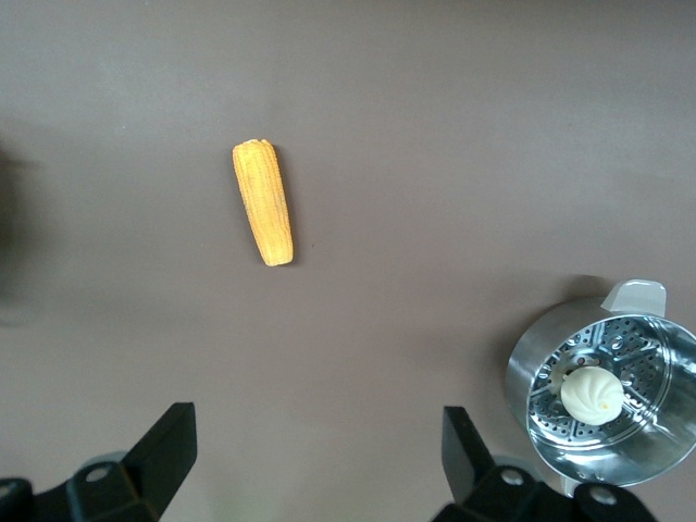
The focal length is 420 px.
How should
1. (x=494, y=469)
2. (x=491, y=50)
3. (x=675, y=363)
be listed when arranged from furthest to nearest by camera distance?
(x=675, y=363)
(x=491, y=50)
(x=494, y=469)

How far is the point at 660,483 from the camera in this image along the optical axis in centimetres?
63.2

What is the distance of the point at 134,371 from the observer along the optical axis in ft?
1.957

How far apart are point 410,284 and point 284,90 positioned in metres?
0.295

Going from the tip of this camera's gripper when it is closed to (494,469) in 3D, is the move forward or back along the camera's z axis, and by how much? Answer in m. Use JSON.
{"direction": "back", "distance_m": 0.054}

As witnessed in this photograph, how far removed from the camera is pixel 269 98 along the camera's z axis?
0.519 meters

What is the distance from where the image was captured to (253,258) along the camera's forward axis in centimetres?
56.2

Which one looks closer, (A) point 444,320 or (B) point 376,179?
(B) point 376,179

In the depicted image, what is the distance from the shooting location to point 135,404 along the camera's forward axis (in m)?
0.607

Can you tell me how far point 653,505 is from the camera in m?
0.640

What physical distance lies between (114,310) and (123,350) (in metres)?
0.060

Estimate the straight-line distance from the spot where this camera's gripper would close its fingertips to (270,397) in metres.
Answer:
0.472

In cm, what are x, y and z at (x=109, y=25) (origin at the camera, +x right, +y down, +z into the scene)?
(-29.1, -28.6, 50.2)

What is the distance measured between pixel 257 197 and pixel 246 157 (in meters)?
0.048

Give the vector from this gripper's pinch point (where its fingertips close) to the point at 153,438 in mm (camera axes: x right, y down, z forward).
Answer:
(-47, -8, -40)

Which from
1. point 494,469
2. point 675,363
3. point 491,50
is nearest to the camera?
point 494,469

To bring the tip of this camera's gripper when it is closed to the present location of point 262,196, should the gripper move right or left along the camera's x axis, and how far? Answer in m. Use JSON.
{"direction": "left", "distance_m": 0.094}

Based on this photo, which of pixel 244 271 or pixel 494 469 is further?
pixel 244 271

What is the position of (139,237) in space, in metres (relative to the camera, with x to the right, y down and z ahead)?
(-0.280, -0.033, 0.556)

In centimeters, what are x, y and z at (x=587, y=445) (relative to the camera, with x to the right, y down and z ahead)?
(34.5, 26.6, 60.7)

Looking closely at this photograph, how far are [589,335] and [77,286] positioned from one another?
71.0 cm

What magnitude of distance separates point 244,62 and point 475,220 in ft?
1.151

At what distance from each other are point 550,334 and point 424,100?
331mm

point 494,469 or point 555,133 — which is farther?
point 555,133

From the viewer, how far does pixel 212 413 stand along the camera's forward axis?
2.002 feet

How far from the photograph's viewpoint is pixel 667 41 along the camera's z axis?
19.83 inches

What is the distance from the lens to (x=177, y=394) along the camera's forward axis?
1.980 ft
